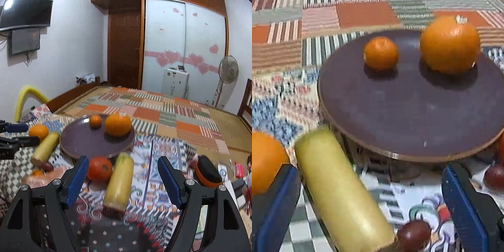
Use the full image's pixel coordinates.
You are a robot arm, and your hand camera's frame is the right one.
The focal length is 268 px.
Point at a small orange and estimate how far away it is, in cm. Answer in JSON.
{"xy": [381, 54], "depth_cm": 27.2}
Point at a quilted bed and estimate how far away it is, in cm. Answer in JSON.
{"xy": [354, 16], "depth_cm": 79.0}
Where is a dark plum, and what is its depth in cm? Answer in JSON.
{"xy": [414, 236], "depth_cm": 15.6}
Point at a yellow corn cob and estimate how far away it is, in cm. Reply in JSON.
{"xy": [345, 202], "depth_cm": 15.8}
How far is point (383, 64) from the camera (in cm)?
27.7
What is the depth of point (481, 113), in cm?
23.8
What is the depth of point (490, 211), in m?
0.08
